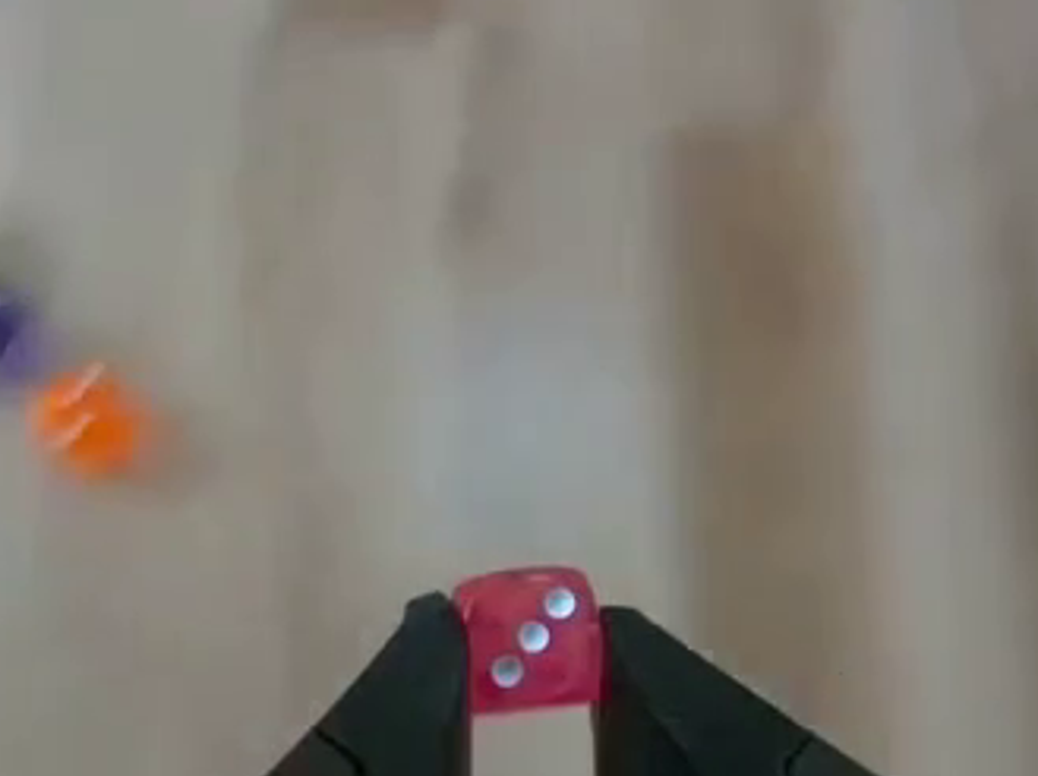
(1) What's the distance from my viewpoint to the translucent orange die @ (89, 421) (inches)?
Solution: About 7.4 inches
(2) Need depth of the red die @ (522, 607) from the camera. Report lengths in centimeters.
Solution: About 9.6 centimeters
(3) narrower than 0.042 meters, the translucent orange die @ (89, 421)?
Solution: Yes
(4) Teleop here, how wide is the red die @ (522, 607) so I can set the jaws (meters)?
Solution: About 0.013 meters
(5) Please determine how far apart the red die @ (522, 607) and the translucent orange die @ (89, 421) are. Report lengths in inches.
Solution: About 4.6 inches
